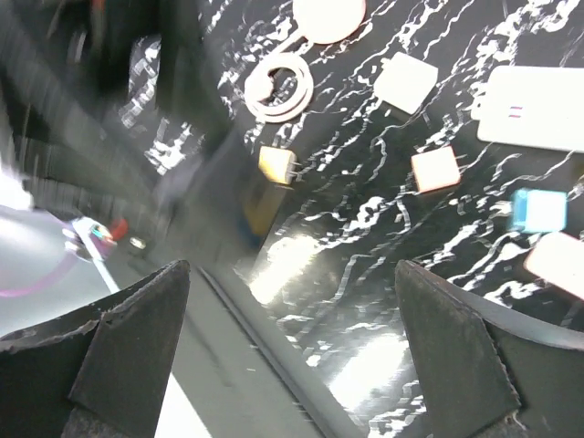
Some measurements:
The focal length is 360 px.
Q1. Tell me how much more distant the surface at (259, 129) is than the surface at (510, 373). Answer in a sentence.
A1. The depth of the surface at (259, 129) exceeds that of the surface at (510, 373) by 450 millimetres.

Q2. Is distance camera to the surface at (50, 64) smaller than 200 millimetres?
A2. Yes

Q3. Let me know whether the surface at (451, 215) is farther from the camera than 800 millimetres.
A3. No

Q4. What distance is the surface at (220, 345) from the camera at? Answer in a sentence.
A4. The surface at (220, 345) appears at a camera distance of 468 millimetres.

